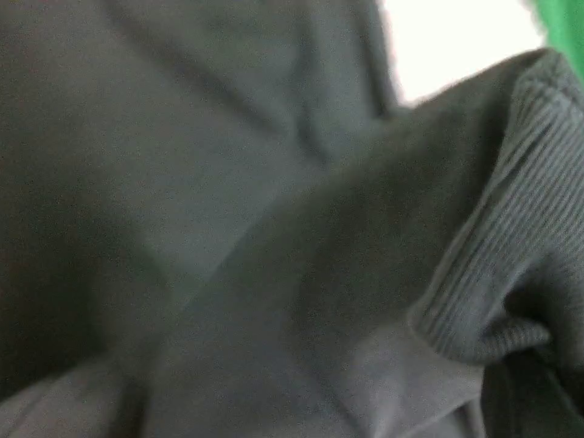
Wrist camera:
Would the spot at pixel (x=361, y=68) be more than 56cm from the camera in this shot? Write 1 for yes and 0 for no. 0
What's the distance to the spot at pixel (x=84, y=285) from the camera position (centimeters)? 28.7cm
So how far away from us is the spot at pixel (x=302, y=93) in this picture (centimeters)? 38.2cm
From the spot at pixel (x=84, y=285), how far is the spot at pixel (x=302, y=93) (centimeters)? 18.8cm
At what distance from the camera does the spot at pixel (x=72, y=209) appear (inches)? 11.5in
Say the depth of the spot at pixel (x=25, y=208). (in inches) 11.2in
